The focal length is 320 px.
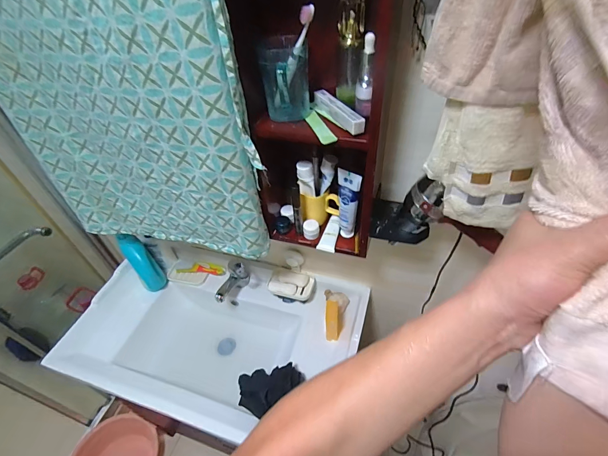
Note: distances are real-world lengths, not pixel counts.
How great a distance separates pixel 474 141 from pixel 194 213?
0.535 metres

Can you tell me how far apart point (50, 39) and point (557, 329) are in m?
0.743

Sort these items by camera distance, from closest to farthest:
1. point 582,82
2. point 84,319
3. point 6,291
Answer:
point 582,82
point 84,319
point 6,291

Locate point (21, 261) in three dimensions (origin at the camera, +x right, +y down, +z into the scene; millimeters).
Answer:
(-1276, 151, 1461)

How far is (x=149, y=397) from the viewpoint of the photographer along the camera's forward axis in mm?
941

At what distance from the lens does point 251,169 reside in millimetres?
584

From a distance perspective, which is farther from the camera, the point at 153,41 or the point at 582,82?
the point at 153,41

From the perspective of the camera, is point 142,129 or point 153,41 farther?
point 142,129

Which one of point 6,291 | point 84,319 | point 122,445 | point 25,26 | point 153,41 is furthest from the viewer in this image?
point 6,291

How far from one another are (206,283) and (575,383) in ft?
3.263

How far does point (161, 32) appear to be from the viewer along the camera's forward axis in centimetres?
43.4

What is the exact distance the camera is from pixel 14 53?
0.564 metres

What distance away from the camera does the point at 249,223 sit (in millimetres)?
646

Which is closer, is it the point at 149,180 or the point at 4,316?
the point at 149,180

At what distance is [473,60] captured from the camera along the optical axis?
33.8 centimetres

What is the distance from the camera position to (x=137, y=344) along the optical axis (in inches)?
37.81

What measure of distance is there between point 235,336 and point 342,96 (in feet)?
2.663

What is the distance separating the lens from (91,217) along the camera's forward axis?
81.1 cm

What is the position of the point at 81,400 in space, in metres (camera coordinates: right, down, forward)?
(-1.237, 0.958, 1.789)

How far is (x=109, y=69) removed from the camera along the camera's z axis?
0.509 meters

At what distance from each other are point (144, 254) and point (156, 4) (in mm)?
739

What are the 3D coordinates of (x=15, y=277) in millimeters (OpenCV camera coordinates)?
(-1310, 224, 1467)

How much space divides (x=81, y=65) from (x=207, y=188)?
0.275 metres
